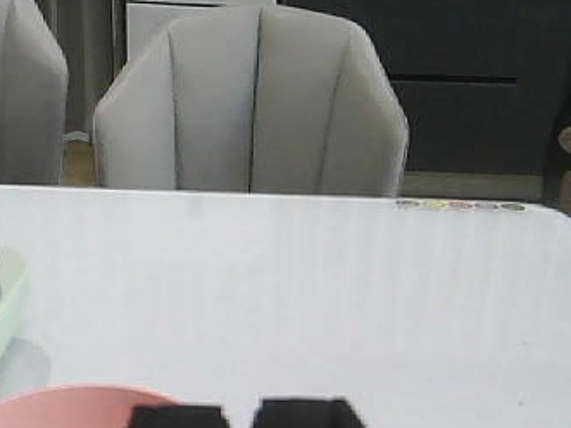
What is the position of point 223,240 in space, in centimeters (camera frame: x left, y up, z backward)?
(5.7, -2.5, -77.8)

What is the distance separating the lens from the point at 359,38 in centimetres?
135.1

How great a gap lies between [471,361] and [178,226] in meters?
0.329

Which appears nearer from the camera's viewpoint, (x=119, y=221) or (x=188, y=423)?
(x=188, y=423)

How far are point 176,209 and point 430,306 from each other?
0.301 metres

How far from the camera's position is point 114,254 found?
72.8 cm

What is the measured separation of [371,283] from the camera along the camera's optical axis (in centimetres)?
70.3

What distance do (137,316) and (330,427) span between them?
1.720 feet

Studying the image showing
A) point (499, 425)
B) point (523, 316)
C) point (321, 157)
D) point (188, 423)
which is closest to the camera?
point (188, 423)

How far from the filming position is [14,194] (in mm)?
875

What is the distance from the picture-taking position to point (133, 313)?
2.029ft

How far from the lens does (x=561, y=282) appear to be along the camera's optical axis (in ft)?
2.401

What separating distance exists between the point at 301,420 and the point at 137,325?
0.510 metres

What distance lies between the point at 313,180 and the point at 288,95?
14.0 centimetres

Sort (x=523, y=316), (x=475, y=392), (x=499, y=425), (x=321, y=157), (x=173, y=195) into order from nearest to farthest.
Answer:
(x=499, y=425)
(x=475, y=392)
(x=523, y=316)
(x=173, y=195)
(x=321, y=157)

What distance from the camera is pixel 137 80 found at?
130.7 cm

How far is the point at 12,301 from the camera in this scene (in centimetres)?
50.1

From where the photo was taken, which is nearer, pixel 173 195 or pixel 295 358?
pixel 295 358

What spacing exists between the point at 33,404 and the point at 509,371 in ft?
1.070

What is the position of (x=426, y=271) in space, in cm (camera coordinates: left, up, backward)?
(-12.0, -4.9, -73.5)

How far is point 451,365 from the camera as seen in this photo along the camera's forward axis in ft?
1.898

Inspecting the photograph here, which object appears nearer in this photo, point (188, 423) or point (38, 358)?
point (188, 423)

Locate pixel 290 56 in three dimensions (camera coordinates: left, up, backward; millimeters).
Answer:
(-8, 251, -1363)
